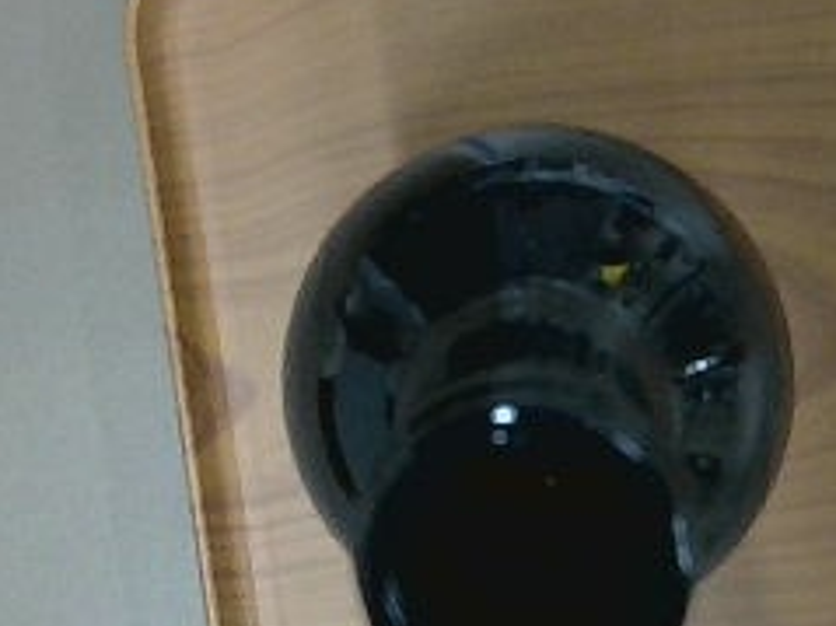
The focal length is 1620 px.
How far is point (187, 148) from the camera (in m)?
0.380
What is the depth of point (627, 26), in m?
0.376
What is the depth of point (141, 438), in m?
0.386
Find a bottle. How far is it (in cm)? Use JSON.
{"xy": [536, 347], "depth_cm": 19.1}
